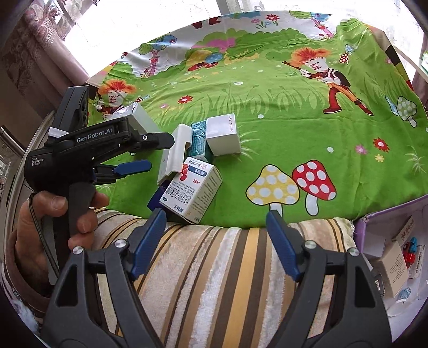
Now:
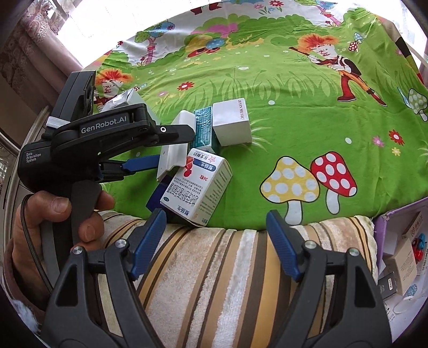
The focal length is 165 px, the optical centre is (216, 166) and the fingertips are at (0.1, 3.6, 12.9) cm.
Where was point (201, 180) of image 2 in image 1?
[194, 183]
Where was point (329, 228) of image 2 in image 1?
[305, 227]
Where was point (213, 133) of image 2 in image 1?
[206, 144]
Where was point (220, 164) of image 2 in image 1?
[210, 171]
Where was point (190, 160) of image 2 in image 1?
[185, 167]
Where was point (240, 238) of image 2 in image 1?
[224, 232]
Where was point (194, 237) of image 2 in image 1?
[186, 231]
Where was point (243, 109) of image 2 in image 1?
[233, 123]
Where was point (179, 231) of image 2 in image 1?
[173, 227]
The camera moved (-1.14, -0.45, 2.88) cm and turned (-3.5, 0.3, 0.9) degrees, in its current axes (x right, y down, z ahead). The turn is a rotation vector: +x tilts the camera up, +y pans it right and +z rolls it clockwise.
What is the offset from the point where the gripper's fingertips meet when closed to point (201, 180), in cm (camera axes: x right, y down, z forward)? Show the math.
Match in image 1: (194, 183)
Lens distortion: small
Corrected for the turn = (194, 183) rotated by (3.5, -0.3, -0.9) degrees = (193, 173)
Parallax in x = 193 − 201 = -8 px, too small to triangulate
Estimated depth ≈ 15.3 cm
Right of the camera = (x − centre x) × depth / focal length = (201 − 216) × 15.3 / 165 = -1.4 cm
Down from the camera = (y − centre y) × depth / focal length = (180 − 166) × 15.3 / 165 = 1.3 cm
Offset = (right, down, depth) − fingertips = (-1.4, 1.3, 15.3) − (0.1, 3.6, 12.9) = (-1.5, -2.3, 2.4) cm
Would closing now pinch that exact spot? no
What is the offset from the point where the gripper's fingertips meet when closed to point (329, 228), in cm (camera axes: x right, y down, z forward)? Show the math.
Match in image 1: (305, 227)
Lens distortion: too large to triangulate
Estimated depth ≈ 11.0 cm
Right of the camera ≈ 9.8 cm
Down from the camera ≈ 5.4 cm
Offset = (right, down, depth) − fingertips = (9.8, 5.4, 11.0) − (0.1, 3.6, 12.9) = (9.7, 1.8, -1.9) cm
Would closing now pinch that exact spot? no
